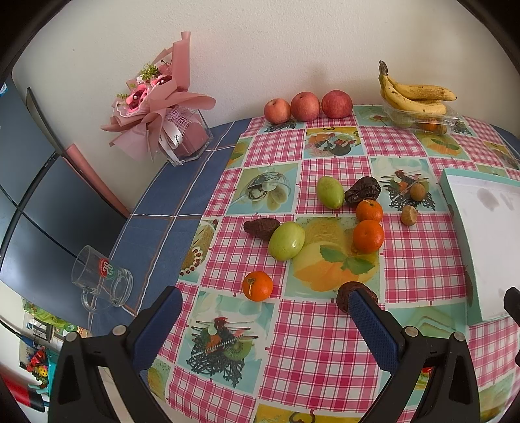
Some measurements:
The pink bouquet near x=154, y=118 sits 34.5 cm from the camera.
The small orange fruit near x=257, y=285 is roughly 3.5 cm across.
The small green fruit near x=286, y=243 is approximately 3.8 cm in width.
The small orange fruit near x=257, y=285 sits 21.6 cm from the camera.
